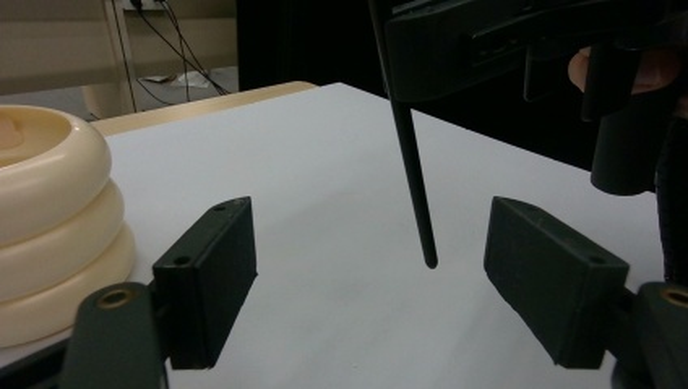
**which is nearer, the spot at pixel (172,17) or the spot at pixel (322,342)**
the spot at pixel (322,342)

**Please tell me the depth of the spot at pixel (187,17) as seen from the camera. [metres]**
~1.553 metres

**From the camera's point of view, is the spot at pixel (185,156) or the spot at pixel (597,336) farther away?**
the spot at pixel (185,156)

